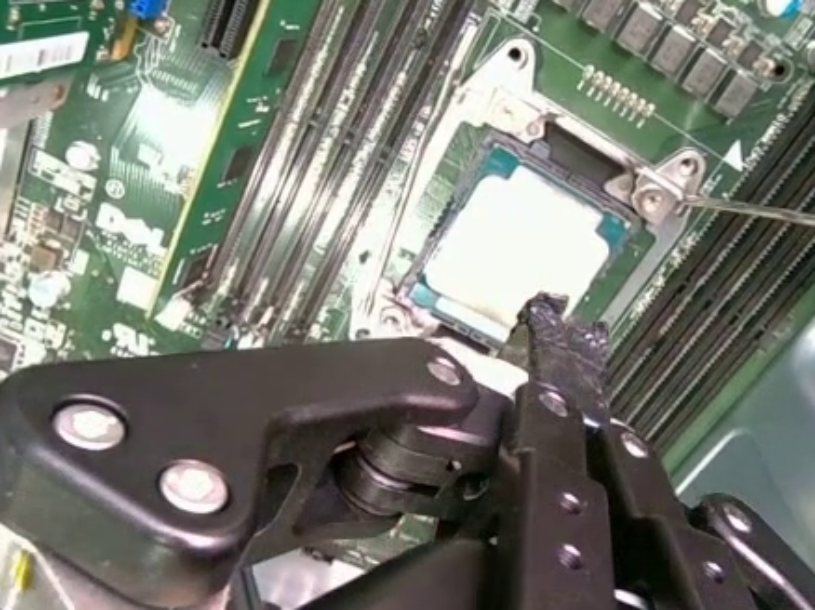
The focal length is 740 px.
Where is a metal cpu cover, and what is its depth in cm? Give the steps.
Position in the image: (525, 233)
Opposite edges: (469, 333), (569, 176)
Span in the image = √((569 - 469)² + (333 - 176)²) = 186 px
Real span ≈ 5.5 cm
Distance from the camera = focal length · real span / span in the image = 740 · 5.5 / 186 = 21.9 cm
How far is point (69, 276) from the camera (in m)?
0.226
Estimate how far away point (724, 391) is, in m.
0.244
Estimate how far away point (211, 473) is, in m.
0.072
